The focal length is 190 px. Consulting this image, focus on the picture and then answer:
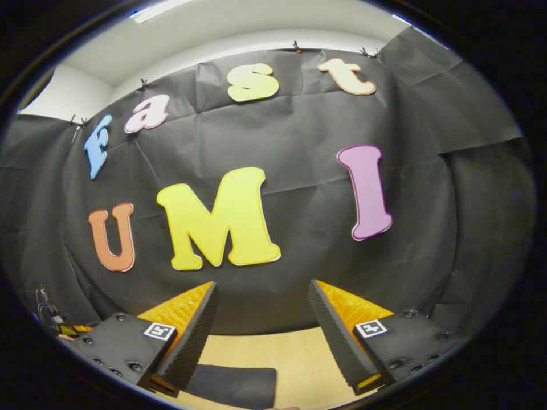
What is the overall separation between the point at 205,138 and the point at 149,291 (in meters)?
0.660

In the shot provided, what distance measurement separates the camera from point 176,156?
52.0 cm

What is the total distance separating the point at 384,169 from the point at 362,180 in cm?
11.0

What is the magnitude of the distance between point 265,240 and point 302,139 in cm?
36.5

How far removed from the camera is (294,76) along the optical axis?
588 millimetres

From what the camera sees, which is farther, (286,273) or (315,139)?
(315,139)

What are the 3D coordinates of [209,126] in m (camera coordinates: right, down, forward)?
(-0.216, -0.311, 0.545)

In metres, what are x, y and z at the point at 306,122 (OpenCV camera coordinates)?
(0.114, -0.314, 0.549)

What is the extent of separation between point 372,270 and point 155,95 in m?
1.207

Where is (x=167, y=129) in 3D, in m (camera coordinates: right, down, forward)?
(-0.384, -0.321, 0.533)

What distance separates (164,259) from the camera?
0.492 m

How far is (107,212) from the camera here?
1.635 feet

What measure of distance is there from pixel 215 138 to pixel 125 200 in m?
0.426

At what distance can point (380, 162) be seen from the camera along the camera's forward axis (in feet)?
1.672

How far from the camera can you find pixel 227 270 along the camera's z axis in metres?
0.486

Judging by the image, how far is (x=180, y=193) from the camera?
504 mm

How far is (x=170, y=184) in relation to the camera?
50.9 cm

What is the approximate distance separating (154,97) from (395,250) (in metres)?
1.215

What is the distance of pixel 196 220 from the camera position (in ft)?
1.625

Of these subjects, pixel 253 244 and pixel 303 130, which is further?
pixel 303 130
